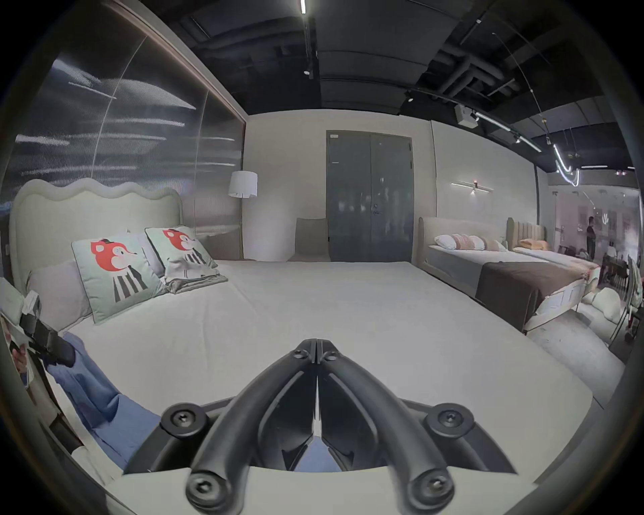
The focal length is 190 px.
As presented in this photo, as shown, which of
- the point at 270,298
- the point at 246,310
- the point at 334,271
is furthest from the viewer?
the point at 334,271

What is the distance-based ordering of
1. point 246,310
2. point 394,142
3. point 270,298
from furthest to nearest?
point 394,142 → point 270,298 → point 246,310

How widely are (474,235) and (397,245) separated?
1.420 meters

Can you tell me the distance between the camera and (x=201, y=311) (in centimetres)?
57.9

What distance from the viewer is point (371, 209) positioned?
9.370 feet

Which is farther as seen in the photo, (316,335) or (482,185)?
(482,185)

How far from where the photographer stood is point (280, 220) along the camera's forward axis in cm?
290.2

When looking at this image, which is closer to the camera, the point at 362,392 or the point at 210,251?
the point at 362,392

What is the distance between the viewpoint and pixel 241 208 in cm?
288.0

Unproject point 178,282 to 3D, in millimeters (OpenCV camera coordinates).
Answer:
(-683, 112, 740)

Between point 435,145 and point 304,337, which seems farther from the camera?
point 435,145

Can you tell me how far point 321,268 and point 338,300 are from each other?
0.507m

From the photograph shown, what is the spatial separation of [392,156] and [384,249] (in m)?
1.548

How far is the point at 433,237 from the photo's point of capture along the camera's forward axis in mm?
2635

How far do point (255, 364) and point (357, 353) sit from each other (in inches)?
9.18

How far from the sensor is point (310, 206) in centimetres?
286.2

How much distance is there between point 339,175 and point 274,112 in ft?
5.347

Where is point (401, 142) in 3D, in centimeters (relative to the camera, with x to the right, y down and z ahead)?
(132.2, -193.2, 261.4)

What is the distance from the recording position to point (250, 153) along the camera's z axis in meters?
2.712

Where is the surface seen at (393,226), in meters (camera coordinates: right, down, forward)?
(1.141, -0.516, 2.897)

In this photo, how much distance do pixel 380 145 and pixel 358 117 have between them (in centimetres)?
61.1

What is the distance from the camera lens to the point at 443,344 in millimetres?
403

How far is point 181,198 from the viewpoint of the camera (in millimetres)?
1456
